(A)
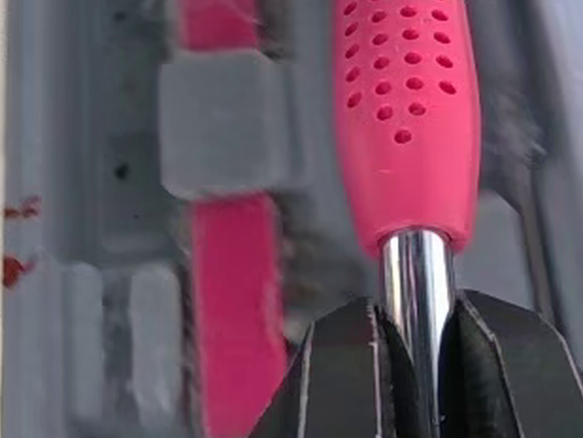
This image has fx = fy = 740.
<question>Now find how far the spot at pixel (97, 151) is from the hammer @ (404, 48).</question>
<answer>7.8 centimetres.</answer>
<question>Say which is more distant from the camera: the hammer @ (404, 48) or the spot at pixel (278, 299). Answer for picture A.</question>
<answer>The spot at pixel (278, 299).</answer>
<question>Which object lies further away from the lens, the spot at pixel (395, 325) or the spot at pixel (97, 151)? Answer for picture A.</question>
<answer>The spot at pixel (97, 151).</answer>
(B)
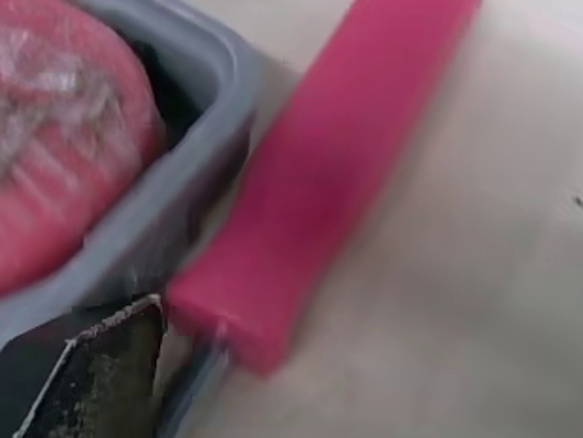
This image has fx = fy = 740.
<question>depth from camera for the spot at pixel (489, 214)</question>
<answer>13.3 centimetres.</answer>
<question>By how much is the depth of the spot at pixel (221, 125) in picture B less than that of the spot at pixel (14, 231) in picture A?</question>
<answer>2.7 centimetres.</answer>
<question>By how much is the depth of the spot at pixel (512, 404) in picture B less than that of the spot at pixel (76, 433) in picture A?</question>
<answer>2.4 centimetres.</answer>
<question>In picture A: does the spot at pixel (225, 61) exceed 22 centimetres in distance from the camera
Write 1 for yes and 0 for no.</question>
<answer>0</answer>
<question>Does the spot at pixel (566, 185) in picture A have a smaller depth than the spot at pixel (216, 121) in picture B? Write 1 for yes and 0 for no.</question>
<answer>0</answer>
